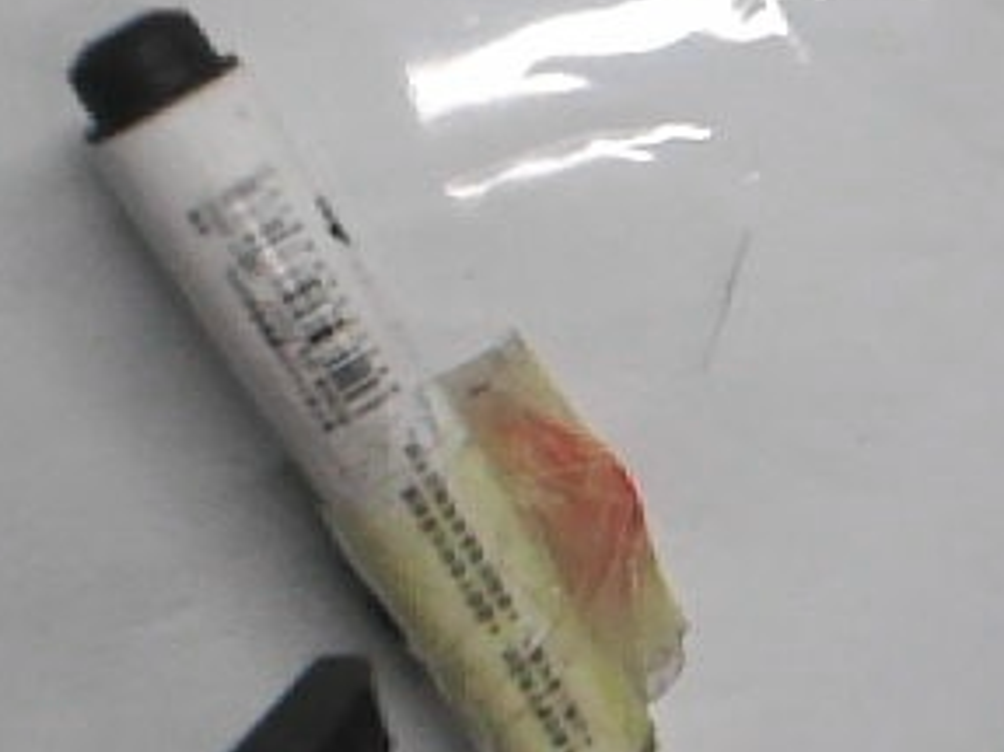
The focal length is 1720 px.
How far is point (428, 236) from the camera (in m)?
0.191
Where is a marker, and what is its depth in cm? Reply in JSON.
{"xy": [187, 138], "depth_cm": 16.0}
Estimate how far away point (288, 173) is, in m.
0.166
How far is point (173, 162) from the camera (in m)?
0.160
